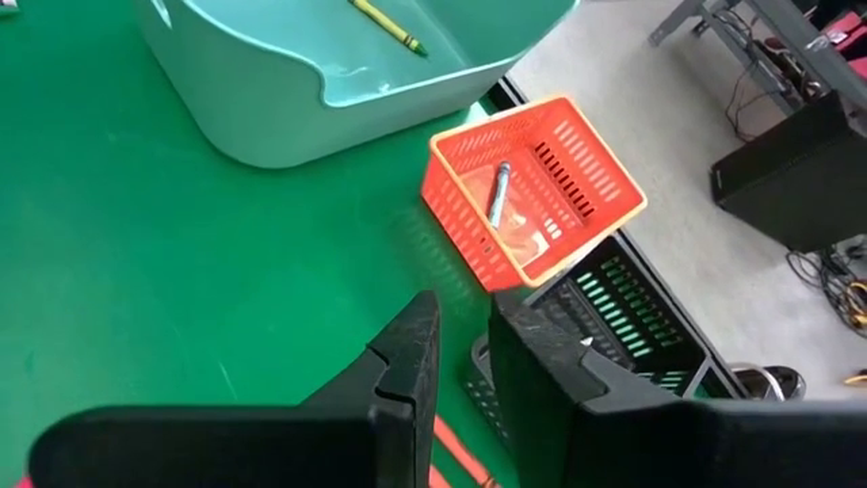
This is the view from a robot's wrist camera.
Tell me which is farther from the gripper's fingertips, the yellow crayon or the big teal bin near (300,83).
The yellow crayon
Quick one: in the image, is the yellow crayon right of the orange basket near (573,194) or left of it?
Left
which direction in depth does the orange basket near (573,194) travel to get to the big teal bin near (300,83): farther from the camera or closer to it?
Closer
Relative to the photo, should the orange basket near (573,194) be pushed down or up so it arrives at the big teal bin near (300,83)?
Up
